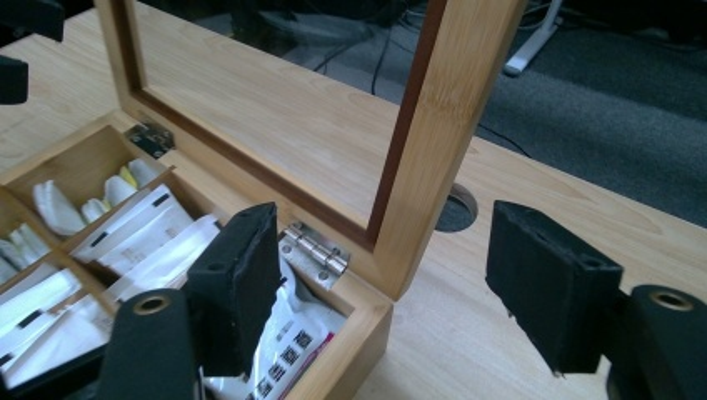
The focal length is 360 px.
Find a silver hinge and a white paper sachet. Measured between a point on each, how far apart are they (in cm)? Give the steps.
Silver hinge: pixel (310, 252), depth ≈ 17.7 cm
White paper sachet: pixel (60, 214), depth ≈ 21.0 cm
Difference in the image plane ≈ 15.1 cm
Depth difference = 21.0 - 17.7 = 3.3 cm
Straight-line distance = √(difference in the image plane² + depth difference²) = √(15.1² + 3.3²) = 15.5 cm
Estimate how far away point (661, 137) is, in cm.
124.0
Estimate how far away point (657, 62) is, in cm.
149.7
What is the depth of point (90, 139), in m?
0.231
